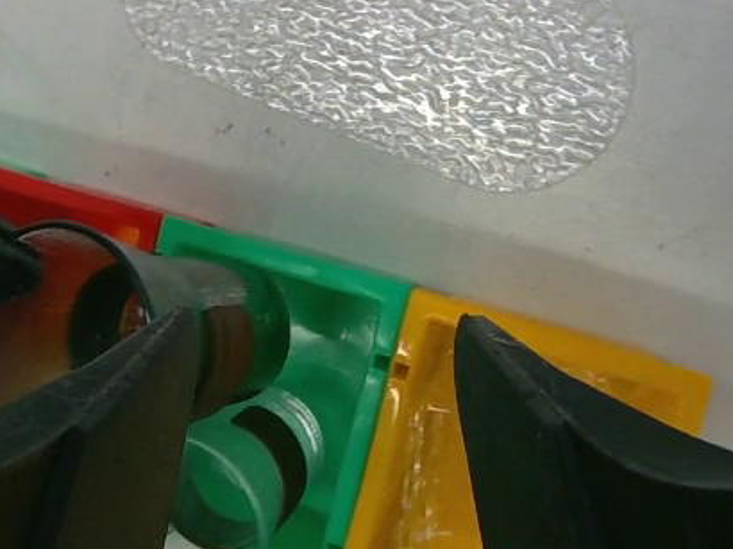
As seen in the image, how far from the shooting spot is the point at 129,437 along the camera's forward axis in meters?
0.101

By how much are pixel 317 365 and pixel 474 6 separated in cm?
20.2

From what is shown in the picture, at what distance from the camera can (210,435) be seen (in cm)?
31.6

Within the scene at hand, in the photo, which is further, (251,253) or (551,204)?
(551,204)

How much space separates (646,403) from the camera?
28.1cm

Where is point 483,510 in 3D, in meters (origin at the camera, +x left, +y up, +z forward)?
(-0.020, -0.040, 0.124)

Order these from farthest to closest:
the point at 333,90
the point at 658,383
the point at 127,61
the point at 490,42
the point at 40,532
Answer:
1. the point at 127,61
2. the point at 333,90
3. the point at 490,42
4. the point at 658,383
5. the point at 40,532

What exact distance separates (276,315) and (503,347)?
198 millimetres

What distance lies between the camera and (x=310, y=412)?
1.216 ft

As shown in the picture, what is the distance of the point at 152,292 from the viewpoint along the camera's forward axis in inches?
8.35

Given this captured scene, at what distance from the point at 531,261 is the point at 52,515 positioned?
309 millimetres

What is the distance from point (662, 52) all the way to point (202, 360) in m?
0.256

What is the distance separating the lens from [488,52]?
35.3cm

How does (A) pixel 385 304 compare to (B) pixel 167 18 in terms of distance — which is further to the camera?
(B) pixel 167 18

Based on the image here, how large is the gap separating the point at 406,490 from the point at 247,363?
88 millimetres

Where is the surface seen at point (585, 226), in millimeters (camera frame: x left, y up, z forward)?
(-107, 24, 350)

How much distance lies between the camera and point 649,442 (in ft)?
0.267

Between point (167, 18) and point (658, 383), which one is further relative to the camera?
point (167, 18)

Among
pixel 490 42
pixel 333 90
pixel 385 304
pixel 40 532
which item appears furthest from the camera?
pixel 333 90

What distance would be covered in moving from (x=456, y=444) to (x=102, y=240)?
6.43 inches

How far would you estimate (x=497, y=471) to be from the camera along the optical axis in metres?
0.113

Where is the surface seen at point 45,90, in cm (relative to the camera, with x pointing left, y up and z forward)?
(20.0, 11.5, 42.3)

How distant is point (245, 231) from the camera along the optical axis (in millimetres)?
397
